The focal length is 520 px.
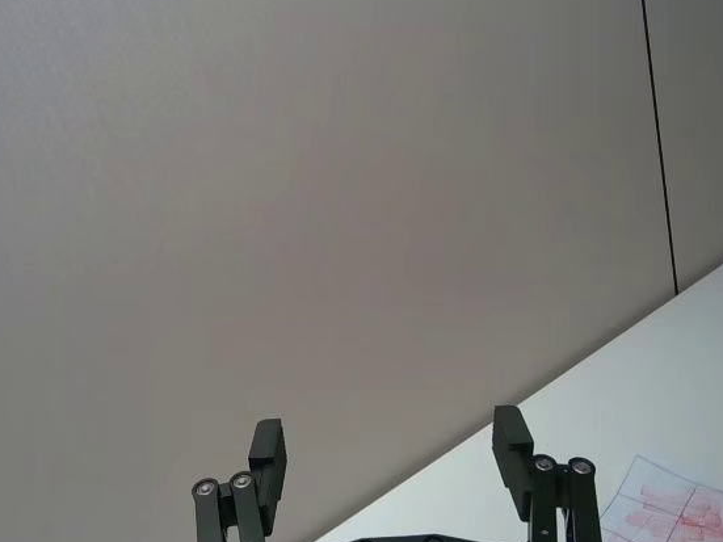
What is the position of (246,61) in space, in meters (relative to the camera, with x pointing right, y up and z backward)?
(-0.071, 0.129, -0.314)

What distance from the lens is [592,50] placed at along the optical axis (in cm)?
44.5

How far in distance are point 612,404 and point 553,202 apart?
0.581ft

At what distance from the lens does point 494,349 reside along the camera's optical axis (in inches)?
17.75

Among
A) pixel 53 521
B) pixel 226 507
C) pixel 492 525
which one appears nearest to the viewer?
pixel 226 507

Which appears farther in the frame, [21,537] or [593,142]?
[593,142]

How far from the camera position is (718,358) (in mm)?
448

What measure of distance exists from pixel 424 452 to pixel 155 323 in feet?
0.796

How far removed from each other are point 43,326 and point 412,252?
246 mm

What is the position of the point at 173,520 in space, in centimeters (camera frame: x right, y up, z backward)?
(-12.4, -16.5, -34.4)

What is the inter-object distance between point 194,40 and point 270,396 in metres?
0.235

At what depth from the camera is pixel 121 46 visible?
0.282 m

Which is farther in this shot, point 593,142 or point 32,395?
point 593,142

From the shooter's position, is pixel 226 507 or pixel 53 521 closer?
pixel 226 507

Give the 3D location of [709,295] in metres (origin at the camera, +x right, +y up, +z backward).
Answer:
(0.365, -0.026, -0.539)

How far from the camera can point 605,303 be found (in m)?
0.512

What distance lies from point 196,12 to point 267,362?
224 mm

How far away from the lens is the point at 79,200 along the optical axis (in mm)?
287

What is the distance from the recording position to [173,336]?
1.065 ft

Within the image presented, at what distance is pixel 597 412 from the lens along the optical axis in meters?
0.423

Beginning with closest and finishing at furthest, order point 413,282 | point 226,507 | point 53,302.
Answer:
point 226,507
point 53,302
point 413,282

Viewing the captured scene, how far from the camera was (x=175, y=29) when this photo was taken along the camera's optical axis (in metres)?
0.293

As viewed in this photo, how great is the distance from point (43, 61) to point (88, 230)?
0.092 meters
